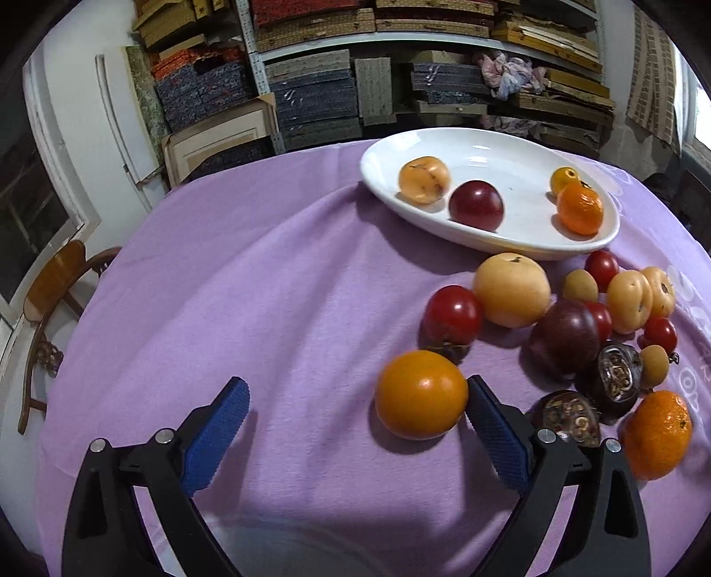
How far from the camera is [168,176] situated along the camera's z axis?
3.794ft

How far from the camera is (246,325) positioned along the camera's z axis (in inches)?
6.62

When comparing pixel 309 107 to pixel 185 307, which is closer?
pixel 185 307

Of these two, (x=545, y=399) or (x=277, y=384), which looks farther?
(x=277, y=384)

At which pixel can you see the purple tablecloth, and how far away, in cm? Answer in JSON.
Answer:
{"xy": [248, 283], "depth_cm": 18.5}

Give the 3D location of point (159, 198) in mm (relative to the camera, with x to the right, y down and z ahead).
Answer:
(-1077, -571, 1121)

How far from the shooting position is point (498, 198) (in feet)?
0.54

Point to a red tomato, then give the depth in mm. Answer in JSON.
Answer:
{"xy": [453, 315], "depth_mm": 123}

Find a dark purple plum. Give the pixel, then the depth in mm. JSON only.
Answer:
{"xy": [565, 339], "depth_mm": 98}

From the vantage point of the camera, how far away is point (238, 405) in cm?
9.9

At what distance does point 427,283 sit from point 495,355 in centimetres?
6.4

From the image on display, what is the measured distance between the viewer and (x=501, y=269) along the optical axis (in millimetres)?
125

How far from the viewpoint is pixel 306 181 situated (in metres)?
0.31

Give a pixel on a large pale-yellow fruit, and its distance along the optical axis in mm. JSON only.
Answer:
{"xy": [511, 289], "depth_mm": 120}

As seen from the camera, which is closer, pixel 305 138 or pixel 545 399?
pixel 545 399

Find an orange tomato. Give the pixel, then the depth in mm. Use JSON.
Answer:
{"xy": [421, 394], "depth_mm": 95}

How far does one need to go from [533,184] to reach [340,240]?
0.745ft

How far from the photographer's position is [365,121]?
44.46 inches

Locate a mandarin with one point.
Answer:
[657,435]

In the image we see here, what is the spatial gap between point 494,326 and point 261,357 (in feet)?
0.45

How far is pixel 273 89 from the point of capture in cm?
96.8

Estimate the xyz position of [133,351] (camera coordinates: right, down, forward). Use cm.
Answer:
(-18.7, 4.0, 16.9)

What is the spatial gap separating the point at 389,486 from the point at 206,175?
21.58 inches
